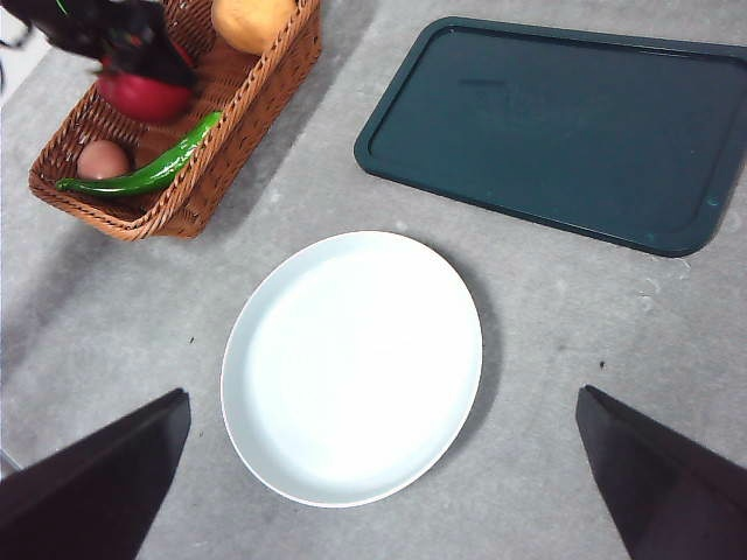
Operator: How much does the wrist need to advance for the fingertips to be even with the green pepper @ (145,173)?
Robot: 354 mm
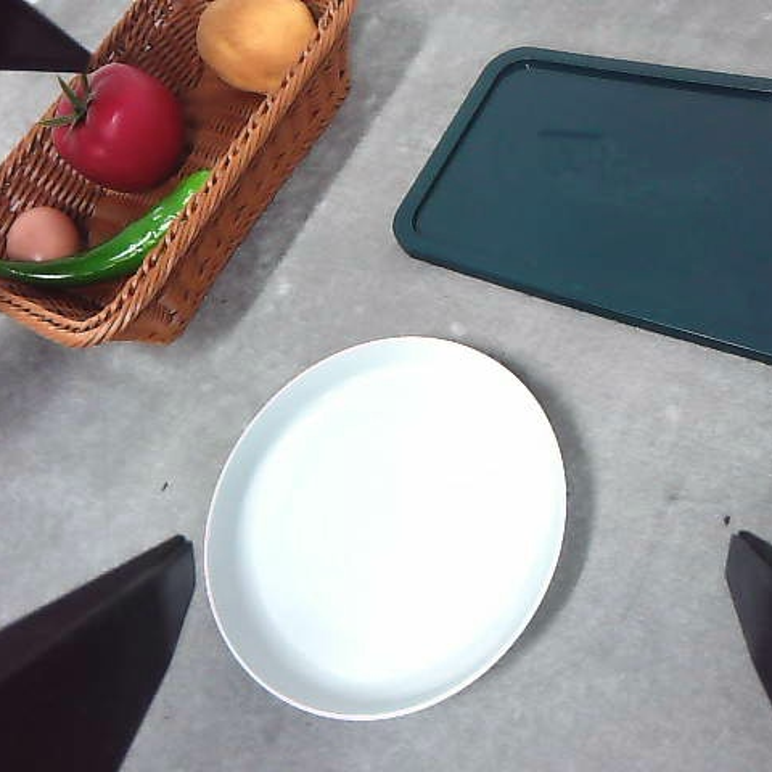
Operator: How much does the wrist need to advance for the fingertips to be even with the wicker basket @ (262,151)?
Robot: 372 mm
